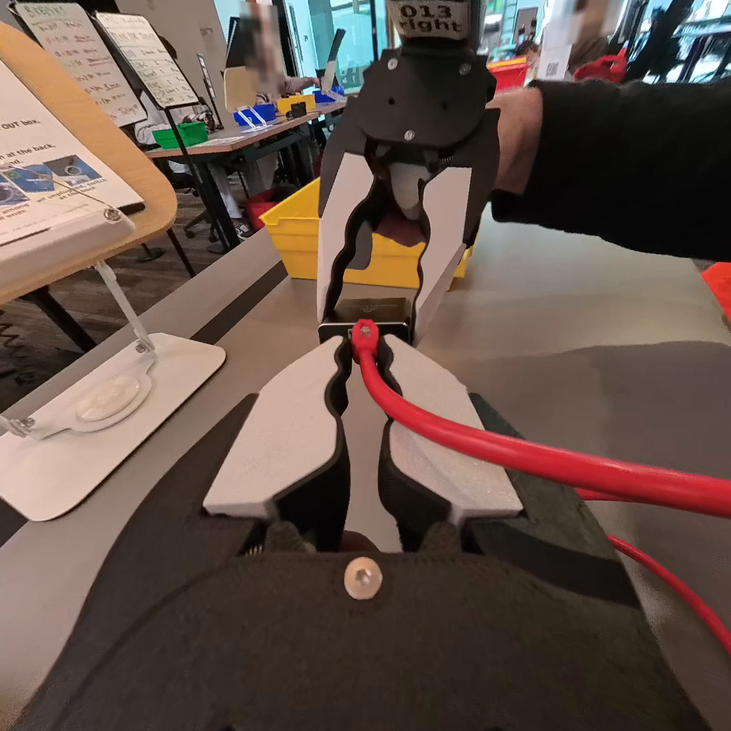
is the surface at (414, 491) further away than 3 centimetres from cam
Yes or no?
Yes.
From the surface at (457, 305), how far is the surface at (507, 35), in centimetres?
583.8 centimetres.
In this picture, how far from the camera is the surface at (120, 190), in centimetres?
27.9 centimetres.
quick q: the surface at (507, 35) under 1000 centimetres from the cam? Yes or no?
Yes.
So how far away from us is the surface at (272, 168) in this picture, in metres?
3.063 metres.
